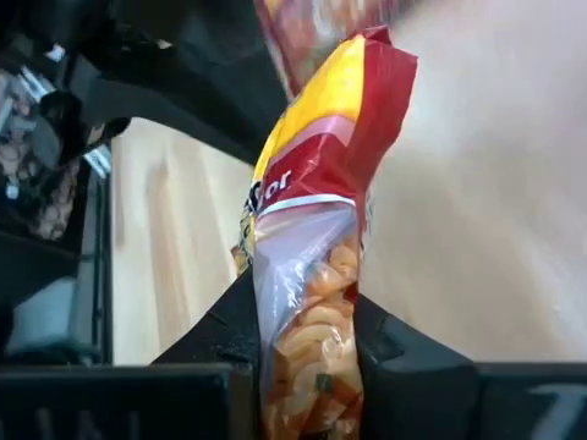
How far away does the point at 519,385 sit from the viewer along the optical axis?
0.128 feet

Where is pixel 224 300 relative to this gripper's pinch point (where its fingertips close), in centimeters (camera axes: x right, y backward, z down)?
(-1.4, 2.7, -0.2)

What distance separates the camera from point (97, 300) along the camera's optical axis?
0.335 m

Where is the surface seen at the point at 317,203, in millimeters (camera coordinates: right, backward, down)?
(4, -79, -3)

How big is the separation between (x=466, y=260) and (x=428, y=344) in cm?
10.2

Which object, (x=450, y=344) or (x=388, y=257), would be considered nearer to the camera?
(x=450, y=344)

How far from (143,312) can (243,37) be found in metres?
0.223

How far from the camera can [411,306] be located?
167 mm

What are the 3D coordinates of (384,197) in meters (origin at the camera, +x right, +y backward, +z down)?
(0.042, -0.192, -0.011)

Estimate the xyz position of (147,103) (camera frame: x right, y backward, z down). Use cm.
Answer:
(-5.6, -14.9, -4.5)

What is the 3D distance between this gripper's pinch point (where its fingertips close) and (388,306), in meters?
0.077

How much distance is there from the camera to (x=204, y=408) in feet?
0.120

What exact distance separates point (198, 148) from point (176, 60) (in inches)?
6.44

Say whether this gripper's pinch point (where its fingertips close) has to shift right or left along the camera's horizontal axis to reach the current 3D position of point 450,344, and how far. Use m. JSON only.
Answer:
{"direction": "right", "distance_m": 0.058}

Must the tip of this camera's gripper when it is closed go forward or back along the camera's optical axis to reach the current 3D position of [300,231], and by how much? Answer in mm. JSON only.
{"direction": "back", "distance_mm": 33}

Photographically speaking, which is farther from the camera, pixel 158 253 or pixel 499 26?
pixel 158 253

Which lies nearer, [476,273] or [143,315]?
[476,273]

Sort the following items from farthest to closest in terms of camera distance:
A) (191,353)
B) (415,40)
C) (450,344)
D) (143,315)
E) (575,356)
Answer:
(143,315) > (415,40) > (450,344) > (575,356) > (191,353)

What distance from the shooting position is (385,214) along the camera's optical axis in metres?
0.189

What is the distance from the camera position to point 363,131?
8.9cm

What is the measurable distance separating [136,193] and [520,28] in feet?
1.032

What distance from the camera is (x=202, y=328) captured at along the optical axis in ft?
0.227

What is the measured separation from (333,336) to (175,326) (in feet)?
0.718

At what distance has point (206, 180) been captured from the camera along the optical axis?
297 mm

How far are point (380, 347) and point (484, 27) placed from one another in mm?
178

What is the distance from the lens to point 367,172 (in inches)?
3.41

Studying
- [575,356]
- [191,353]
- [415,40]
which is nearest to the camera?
[191,353]
